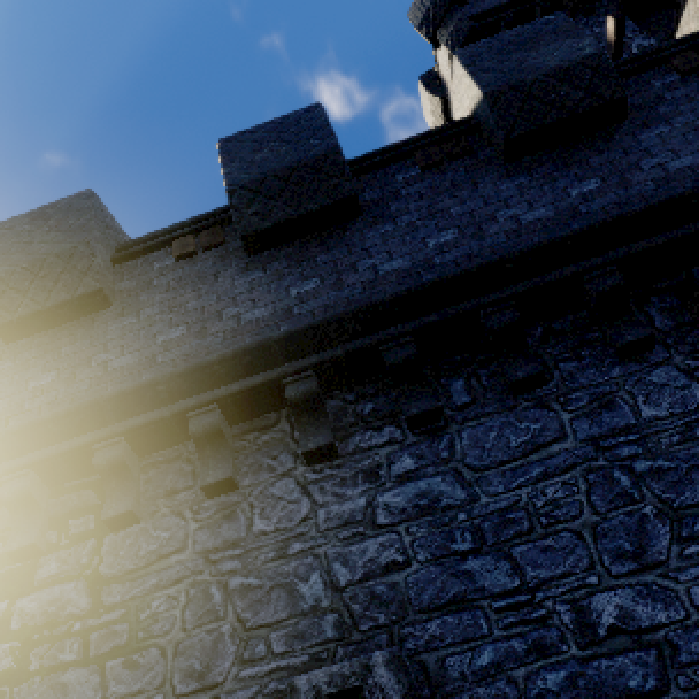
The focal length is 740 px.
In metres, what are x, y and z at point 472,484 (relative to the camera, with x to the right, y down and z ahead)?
(1.05, 1.18, 6.21)

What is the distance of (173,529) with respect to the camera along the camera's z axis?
6.65 metres

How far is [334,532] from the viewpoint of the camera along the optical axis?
20.3 ft

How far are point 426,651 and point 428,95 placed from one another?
22.4 meters

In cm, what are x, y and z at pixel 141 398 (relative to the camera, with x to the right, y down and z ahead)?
(-210, 54, 741)

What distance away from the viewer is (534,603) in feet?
17.3

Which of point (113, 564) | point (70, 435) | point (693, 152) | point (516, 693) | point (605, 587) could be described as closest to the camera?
point (516, 693)

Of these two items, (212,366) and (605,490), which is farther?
(212,366)

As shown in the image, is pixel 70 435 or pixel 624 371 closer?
pixel 624 371

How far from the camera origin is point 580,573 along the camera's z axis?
17.6ft

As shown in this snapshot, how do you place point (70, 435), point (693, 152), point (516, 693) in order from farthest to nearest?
1. point (693, 152)
2. point (70, 435)
3. point (516, 693)

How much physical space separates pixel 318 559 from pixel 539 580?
1.83 meters

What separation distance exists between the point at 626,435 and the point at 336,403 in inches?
107

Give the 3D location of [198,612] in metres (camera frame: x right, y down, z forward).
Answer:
(-1.29, 2.24, 5.92)

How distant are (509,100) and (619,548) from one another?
17.1 ft

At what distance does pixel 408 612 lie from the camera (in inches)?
215

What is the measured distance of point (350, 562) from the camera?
19.4 feet

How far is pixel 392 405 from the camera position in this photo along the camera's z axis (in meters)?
7.11

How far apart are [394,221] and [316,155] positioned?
1200 millimetres

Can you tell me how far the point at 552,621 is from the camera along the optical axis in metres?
5.13

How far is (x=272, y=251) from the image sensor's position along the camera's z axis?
859 cm

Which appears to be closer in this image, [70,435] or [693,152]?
[70,435]

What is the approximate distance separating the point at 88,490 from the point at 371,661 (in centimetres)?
372
